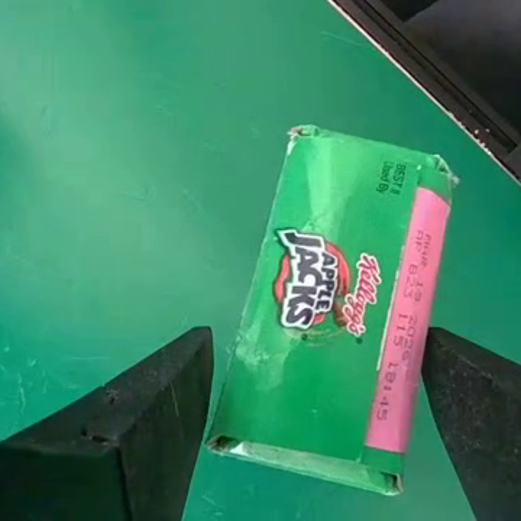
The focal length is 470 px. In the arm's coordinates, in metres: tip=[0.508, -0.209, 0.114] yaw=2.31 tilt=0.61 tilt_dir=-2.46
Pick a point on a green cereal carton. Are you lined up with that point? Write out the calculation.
Green cereal carton: pixel (337, 295)
Where the gripper would land if lowered vertically: (319, 346)
Error right in the image: about 0.002 m
Error up in the image: about 0.009 m
Image right, in the arm's axes = (cos(yaw), sin(yaw)) = (cos(2.31), sin(2.31)) = (-0.674, 0.739)
Image up, in the arm's axes = (-sin(yaw), cos(yaw)) = (-0.739, -0.674)
Move = error right * image right + error up * image up = 0.002 * (-0.674, 0.739) + 0.009 * (-0.739, -0.674) = (-0.008, -0.005) m
Target = tip + move = (0.508, -0.209) + (-0.008, -0.005) = (0.500, -0.214) m
Length of the move = sqrt((-0.008)^2 + (-0.005)^2) = 0.009 m
Lined up (within 0.02 m)? 0.009 < 0.02, so yes
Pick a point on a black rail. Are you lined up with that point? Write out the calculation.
Black rail: pixel (462, 107)
Where the gripper would land if lowered vertically: (319, 346)
Error right in the image: about 0.091 m
Error up in the image: about 0.132 m
Image right, in the arm's axes = (cos(yaw), sin(yaw)) = (cos(2.31), sin(2.31)) = (-0.674, 0.739)
Image up, in the arm's axes = (-sin(yaw), cos(yaw)) = (-0.739, -0.674)
Move = error right * image right + error up * image up = 0.091 * (-0.674, 0.739) + 0.132 * (-0.739, -0.674) = (-0.159, -0.022) m
Target = tip + move = (0.508, -0.209) + (-0.159, -0.022) = (0.349, -0.231) m
Length of the move = sqrt((-0.159)^2 + (-0.022)^2) = 0.161 m
Lined up (within 0.02 m)? 0.161 >= 0.02, so no
